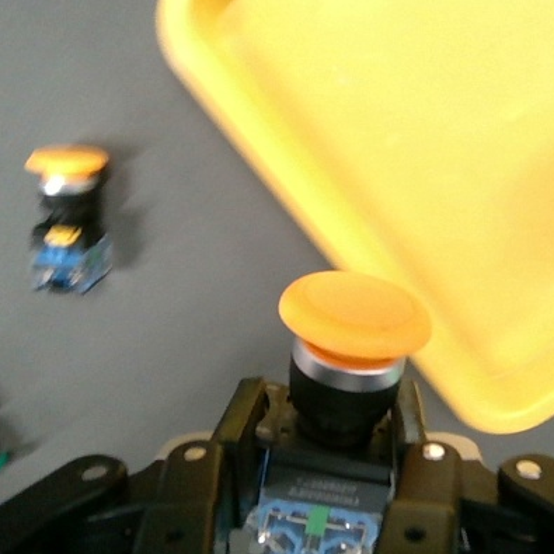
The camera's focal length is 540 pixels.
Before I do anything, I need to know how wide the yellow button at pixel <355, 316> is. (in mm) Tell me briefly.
Just about 38 mm.
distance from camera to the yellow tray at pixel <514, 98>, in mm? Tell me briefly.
Somewhere near 315 mm.
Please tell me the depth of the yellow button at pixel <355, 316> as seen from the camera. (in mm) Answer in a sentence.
It's roughly 139 mm from the lens.
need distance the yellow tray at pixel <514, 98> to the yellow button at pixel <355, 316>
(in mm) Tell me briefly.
Close to 221 mm.
